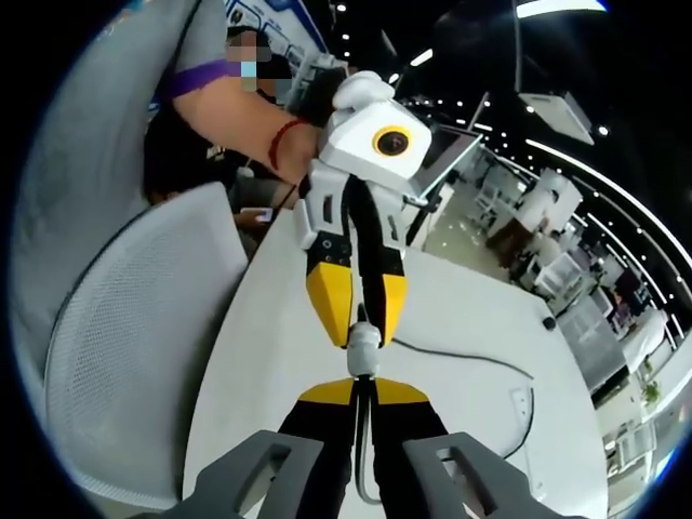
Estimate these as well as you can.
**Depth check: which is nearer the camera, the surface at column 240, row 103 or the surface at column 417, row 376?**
the surface at column 240, row 103

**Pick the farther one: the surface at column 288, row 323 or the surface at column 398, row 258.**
the surface at column 288, row 323

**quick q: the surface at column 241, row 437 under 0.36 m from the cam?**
yes

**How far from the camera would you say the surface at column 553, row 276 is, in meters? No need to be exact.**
~1.96 m

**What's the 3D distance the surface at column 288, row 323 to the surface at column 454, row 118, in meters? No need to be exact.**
~5.24 m

